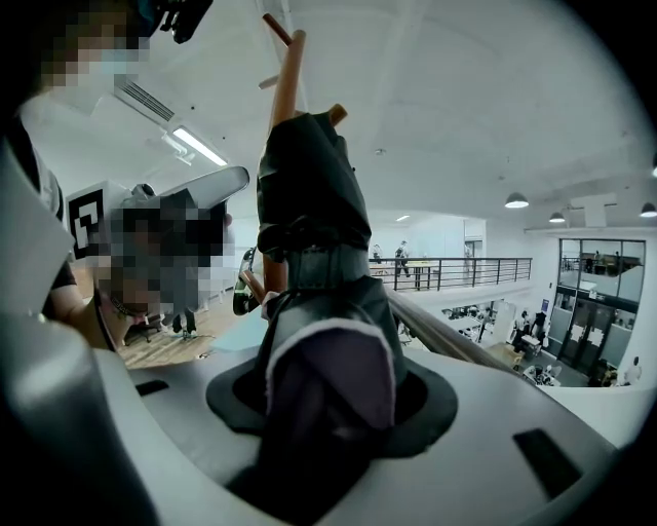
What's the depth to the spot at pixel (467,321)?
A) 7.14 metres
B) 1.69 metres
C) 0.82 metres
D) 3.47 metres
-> D
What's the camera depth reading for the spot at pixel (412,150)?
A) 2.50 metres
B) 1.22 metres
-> A
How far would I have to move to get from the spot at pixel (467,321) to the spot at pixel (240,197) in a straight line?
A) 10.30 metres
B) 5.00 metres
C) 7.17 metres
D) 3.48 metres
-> C
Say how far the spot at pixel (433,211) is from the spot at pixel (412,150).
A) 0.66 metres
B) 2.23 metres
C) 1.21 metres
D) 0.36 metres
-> B
